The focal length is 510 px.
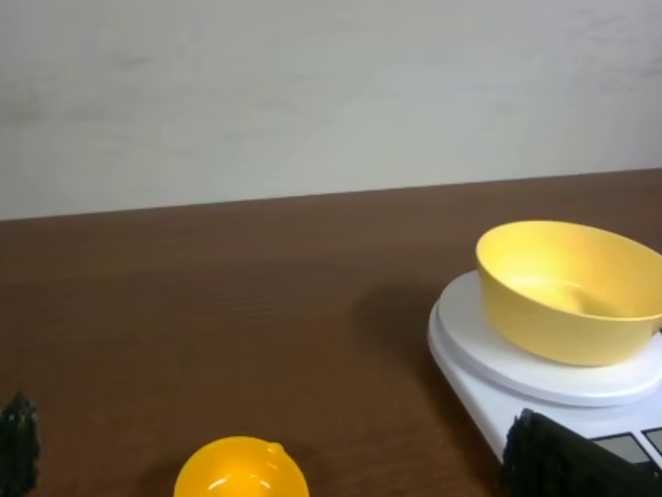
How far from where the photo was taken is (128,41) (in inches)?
20.23

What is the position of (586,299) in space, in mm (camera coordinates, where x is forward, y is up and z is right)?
(378, -37, 181)

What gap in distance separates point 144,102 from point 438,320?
39.6cm

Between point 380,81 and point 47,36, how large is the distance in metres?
0.366

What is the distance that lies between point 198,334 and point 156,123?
282 mm

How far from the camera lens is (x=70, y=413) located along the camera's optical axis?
31.5 centimetres

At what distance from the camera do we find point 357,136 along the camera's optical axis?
2.055ft

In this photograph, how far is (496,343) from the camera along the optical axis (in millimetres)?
340

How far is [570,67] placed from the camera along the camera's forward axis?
2.151 ft

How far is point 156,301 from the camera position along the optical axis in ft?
1.409

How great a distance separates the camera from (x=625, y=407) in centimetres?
31.3

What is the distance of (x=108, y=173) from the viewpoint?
56.9 cm

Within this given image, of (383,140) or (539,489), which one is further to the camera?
(383,140)

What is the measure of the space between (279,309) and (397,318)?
0.324 feet

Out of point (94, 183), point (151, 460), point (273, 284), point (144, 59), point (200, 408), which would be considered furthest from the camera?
point (94, 183)

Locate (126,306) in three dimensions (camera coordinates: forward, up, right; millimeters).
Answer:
(423, -50, -177)

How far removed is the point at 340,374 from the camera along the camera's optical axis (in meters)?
0.361

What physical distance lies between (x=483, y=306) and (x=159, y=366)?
232 millimetres

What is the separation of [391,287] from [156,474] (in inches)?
10.19

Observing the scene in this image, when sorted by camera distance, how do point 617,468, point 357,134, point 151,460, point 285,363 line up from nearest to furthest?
1. point 617,468
2. point 151,460
3. point 285,363
4. point 357,134

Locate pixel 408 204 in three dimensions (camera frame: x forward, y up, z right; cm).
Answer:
(62.9, 5.3, 9.3)

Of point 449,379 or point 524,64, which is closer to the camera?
point 449,379

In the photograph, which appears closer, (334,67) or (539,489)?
(539,489)
